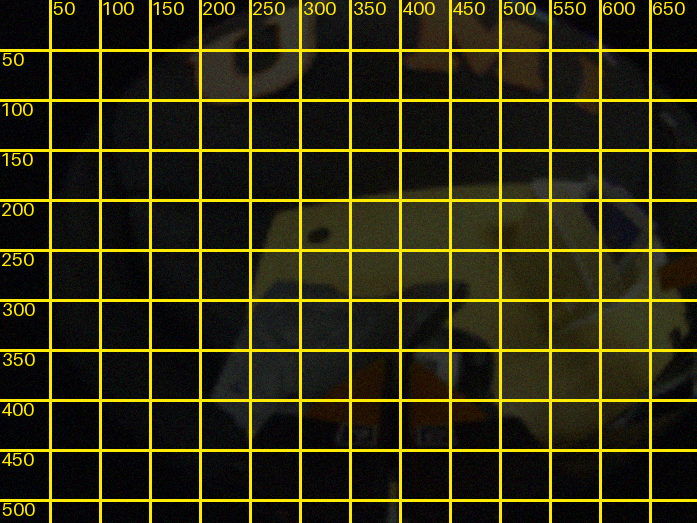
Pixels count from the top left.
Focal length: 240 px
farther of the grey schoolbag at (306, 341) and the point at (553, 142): The point at (553, 142).
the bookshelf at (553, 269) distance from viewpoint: 10.9 inches.
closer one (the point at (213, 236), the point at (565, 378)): The point at (565, 378).
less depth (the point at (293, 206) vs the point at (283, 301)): The point at (283, 301).
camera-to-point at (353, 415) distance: 3.1 inches.
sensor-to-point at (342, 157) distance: 21.4 inches.
